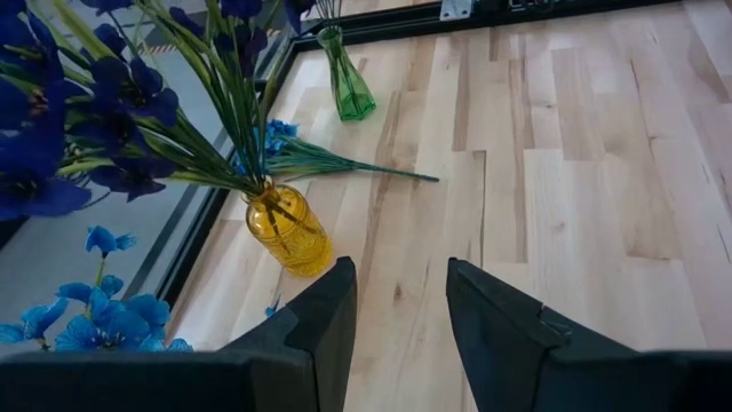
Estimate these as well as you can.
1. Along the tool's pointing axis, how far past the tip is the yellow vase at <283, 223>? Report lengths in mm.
245mm.
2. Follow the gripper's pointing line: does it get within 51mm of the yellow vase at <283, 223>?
Nope.
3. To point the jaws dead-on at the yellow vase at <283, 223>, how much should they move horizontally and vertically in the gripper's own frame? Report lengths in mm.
97mm to the left / 84mm down.
